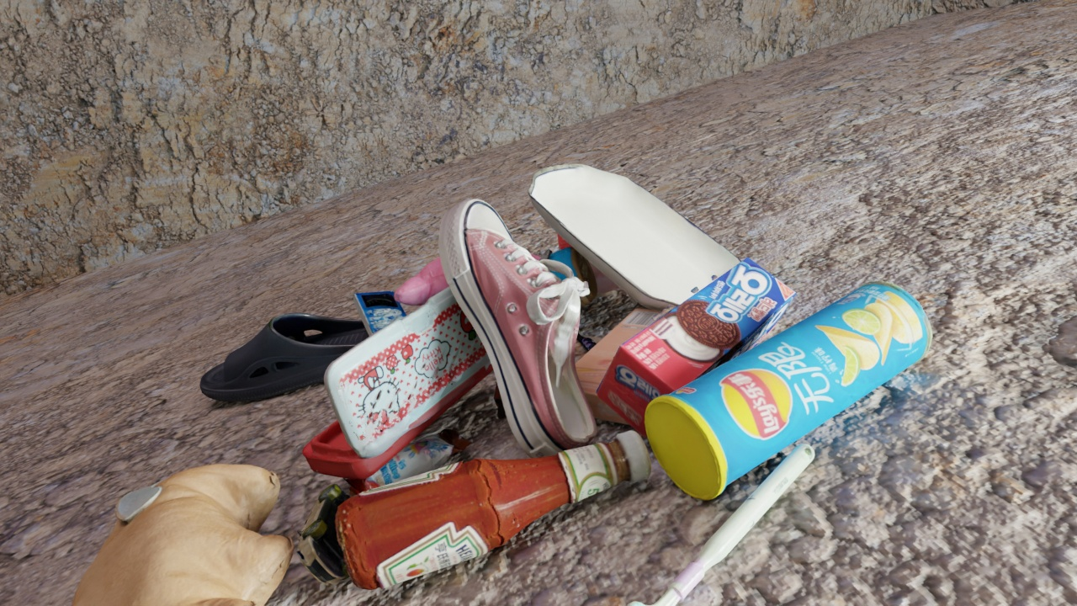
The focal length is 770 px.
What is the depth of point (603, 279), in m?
0.888
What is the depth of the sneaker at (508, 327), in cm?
60.8
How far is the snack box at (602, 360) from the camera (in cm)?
67.2
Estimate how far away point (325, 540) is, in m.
0.519
